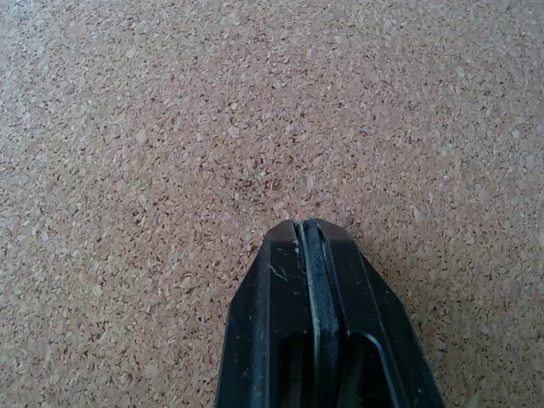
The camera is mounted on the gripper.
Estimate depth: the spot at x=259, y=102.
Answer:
12.2 centimeters
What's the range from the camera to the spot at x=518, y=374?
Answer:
9.3 centimeters
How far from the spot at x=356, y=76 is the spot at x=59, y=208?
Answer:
11.5 centimeters
